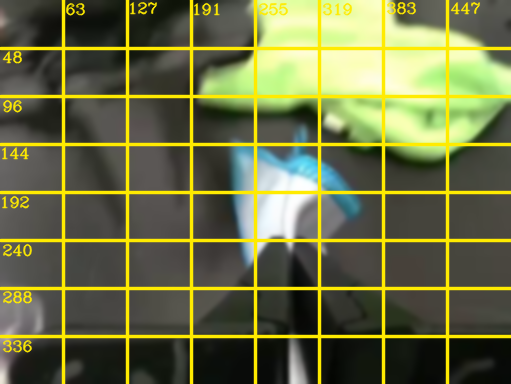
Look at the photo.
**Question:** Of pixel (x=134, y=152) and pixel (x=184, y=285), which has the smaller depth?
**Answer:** pixel (x=184, y=285)

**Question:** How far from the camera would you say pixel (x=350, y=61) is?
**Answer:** around 29 cm

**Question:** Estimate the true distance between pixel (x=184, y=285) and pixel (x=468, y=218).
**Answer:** around 22 cm

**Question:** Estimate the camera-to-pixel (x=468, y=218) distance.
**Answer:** around 25 cm

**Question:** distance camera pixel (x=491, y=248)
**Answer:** around 24 cm

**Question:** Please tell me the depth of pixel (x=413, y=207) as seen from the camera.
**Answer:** around 26 cm

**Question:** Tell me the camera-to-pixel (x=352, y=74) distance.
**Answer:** around 28 cm

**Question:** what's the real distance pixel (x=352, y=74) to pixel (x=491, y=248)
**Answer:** around 17 cm

